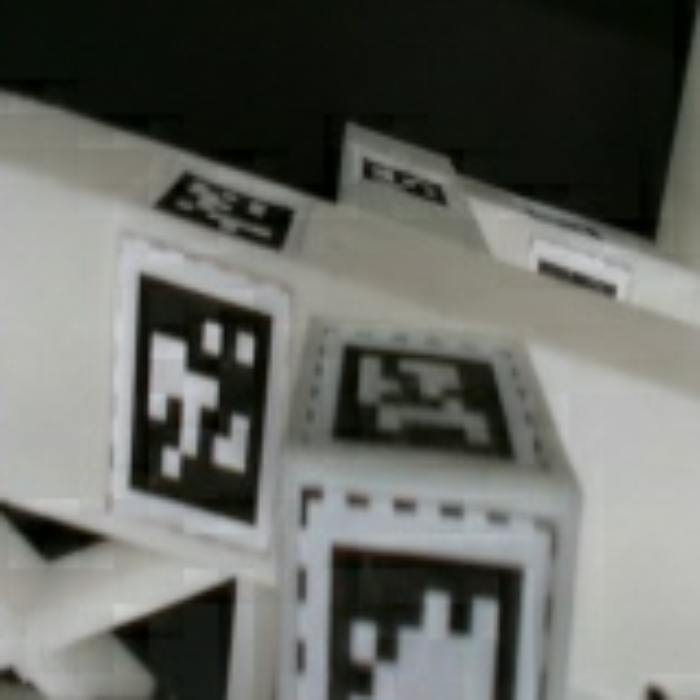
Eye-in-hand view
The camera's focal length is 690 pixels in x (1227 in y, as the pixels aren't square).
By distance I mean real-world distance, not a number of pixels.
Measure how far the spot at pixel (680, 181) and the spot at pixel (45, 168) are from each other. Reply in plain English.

It's about 15.8 cm.

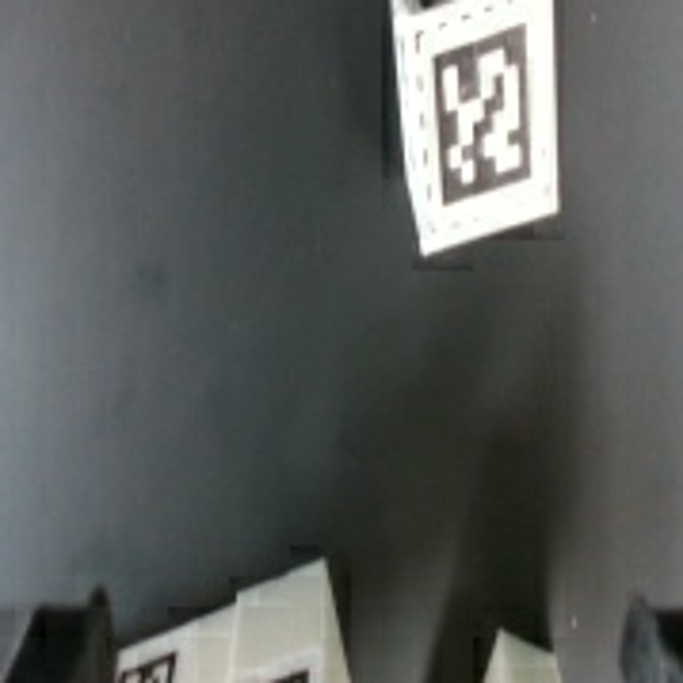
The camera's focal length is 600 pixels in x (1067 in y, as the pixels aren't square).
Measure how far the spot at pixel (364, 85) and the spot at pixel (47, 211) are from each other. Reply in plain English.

It's about 9.1 cm.

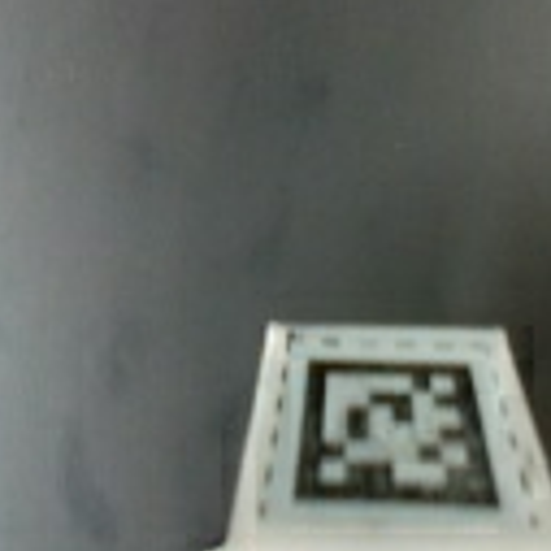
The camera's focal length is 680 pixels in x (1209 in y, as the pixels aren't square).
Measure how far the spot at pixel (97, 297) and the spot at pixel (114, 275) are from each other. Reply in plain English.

It's about 0.7 cm.

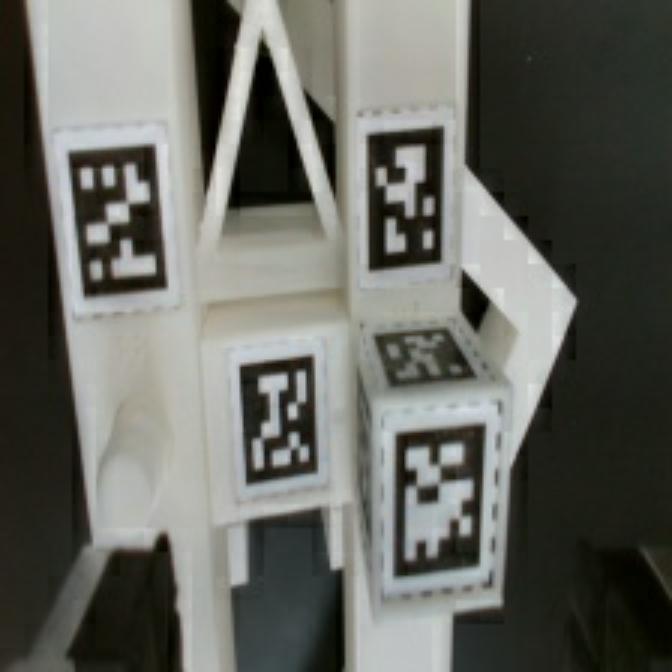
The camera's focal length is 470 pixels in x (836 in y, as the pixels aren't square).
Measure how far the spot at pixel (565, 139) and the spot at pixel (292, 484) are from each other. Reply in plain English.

It's about 17.2 cm.

